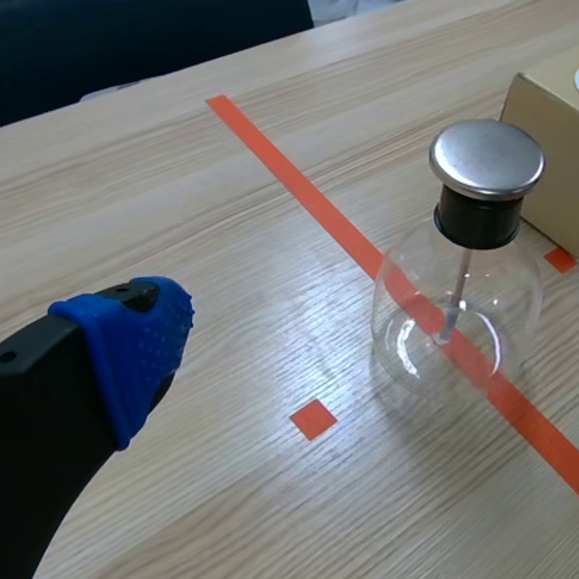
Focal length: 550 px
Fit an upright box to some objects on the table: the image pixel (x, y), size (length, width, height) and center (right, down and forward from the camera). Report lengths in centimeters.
- clear glass bottle: [457, 303], [8.1, 6.2, 15.3], [8.6, 0.0, 27.4] cm

